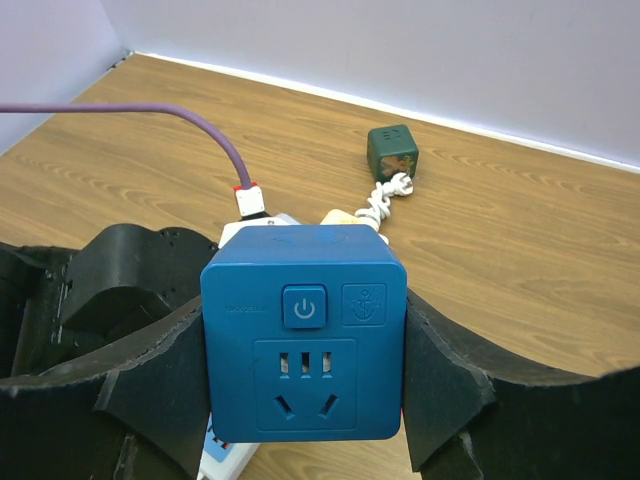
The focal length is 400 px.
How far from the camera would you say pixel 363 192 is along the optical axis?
54.6 cm

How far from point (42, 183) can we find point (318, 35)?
47.9cm

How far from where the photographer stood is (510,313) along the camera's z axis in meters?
0.433

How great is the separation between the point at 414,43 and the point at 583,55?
0.213 metres

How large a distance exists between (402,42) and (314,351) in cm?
56.9

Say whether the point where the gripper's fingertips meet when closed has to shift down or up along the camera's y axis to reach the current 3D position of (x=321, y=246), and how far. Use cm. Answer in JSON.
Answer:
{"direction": "up", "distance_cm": 1.8}

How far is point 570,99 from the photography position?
528 millimetres

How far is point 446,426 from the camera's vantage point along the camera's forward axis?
0.267ft

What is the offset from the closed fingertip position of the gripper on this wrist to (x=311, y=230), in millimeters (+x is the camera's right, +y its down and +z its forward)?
(1, -24, 6)

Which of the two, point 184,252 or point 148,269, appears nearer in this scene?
point 148,269

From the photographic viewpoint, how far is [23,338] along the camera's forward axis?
0.188 meters

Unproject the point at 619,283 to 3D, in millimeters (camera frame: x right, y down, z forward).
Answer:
(340, 47, 447)

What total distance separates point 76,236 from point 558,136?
2.276 ft

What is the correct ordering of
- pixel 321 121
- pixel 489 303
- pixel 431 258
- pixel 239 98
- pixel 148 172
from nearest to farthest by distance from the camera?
1. pixel 489 303
2. pixel 431 258
3. pixel 148 172
4. pixel 321 121
5. pixel 239 98

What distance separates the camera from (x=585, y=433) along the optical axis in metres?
0.043

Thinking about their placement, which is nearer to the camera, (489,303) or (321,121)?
(489,303)

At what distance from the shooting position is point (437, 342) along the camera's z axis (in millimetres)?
90

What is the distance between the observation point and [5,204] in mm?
567

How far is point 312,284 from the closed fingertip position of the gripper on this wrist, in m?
0.038

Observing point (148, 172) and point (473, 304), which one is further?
point (148, 172)

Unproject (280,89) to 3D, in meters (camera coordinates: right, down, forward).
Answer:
(-0.073, -0.270, 0.694)

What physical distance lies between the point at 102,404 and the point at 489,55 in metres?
0.604

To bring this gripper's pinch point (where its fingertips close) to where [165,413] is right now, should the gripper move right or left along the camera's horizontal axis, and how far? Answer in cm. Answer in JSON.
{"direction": "left", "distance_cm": 3.1}

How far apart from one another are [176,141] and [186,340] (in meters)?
0.590

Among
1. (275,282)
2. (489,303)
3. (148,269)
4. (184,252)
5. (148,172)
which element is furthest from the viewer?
(148,172)

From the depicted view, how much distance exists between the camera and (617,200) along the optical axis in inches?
20.30

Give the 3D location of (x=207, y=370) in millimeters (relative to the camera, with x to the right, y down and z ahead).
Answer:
(-35, 39, 120)
